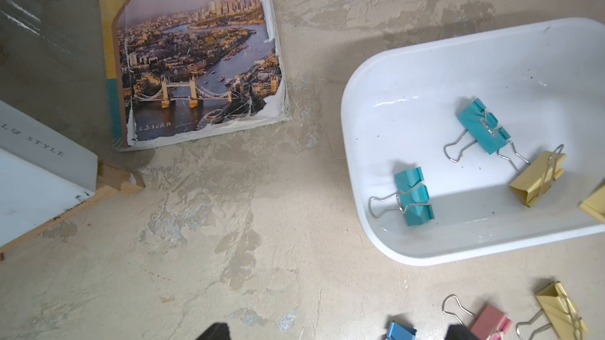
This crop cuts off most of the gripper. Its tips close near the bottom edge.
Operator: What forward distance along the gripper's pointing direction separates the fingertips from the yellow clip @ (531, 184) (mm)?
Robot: roughly 151 mm
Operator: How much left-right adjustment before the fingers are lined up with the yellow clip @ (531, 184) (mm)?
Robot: 182 mm to the right
